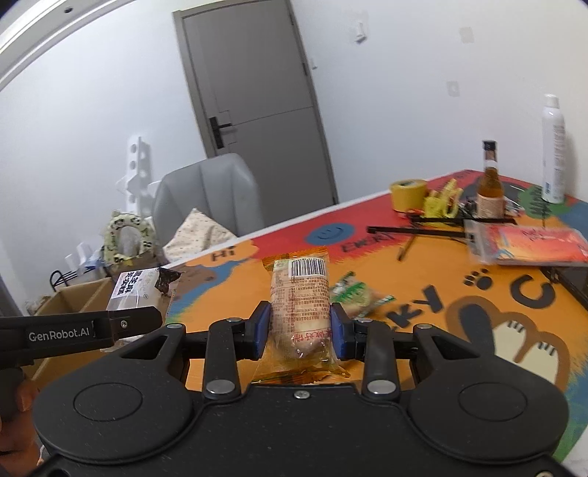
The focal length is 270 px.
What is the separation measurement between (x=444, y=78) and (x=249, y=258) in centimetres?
84.0

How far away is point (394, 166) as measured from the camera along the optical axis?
1.250m

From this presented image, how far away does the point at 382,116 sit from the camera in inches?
46.41

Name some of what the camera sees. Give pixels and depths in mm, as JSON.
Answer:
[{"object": "orange-wrapped snack bar", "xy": [300, 305], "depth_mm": 138}]

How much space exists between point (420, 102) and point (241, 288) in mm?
943

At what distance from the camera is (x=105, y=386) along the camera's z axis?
0.047 metres

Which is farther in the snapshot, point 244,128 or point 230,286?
point 244,128

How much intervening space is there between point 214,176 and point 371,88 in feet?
2.786

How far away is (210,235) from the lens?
3.478 feet

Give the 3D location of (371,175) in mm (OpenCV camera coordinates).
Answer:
(401, -389, 1523)

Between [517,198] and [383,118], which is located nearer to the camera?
[517,198]

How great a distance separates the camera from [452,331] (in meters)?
0.245

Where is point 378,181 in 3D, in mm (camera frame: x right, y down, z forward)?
(425, -338, 1459)

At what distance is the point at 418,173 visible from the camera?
1.085 meters

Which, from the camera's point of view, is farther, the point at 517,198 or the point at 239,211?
the point at 239,211

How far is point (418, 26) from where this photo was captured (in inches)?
26.93

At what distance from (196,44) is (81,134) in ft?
3.541

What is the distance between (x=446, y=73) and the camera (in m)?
0.693
